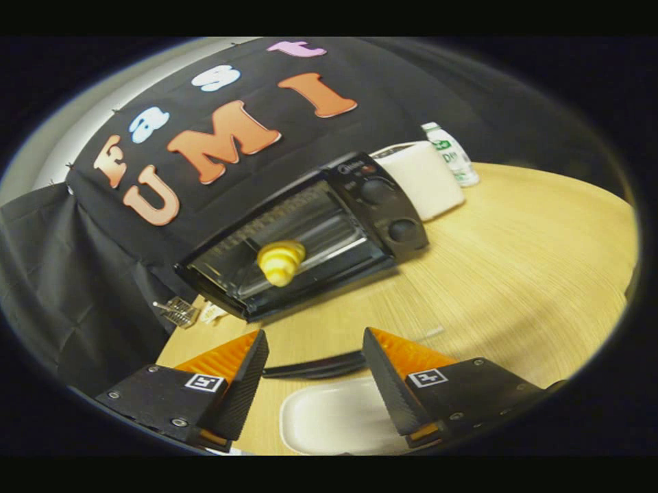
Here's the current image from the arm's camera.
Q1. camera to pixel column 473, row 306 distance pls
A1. 7.6 in.

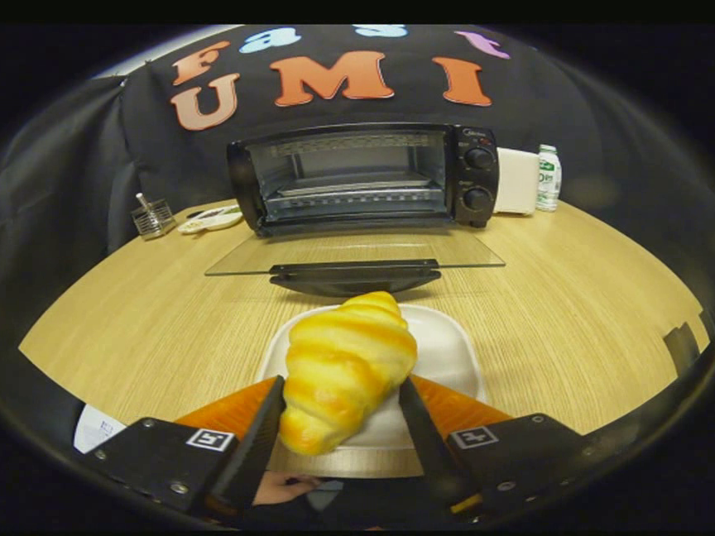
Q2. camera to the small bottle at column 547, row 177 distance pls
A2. 17.6 in.

